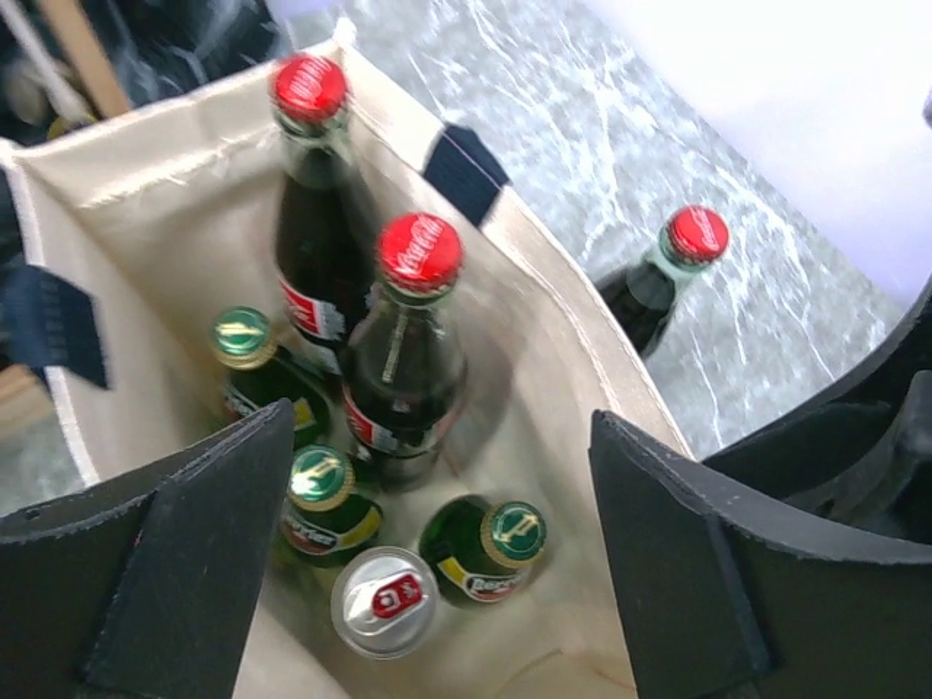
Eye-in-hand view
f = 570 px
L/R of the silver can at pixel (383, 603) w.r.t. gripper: left
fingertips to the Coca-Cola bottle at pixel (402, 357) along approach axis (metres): 0.07
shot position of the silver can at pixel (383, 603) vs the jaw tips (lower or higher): lower
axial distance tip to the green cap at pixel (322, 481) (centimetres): 3
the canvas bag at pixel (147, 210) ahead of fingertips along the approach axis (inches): 5
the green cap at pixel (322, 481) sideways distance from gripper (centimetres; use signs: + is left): 5
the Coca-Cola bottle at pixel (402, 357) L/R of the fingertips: left
